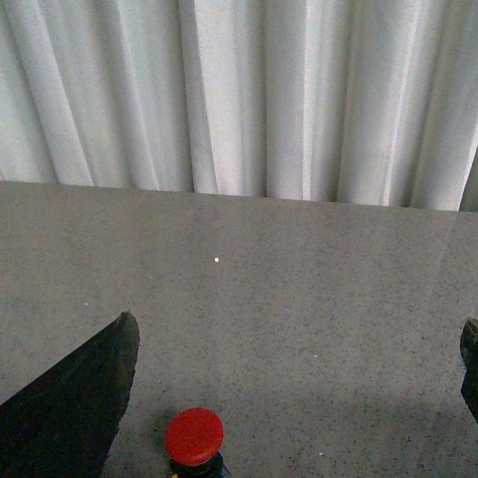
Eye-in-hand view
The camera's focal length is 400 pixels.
For a student exercise: find the displacement, in the gripper frame, from the fingertips to the round red cap at (193, 440).
Answer: 0.052 metres left, then 0.167 metres down, then 0.080 metres forward
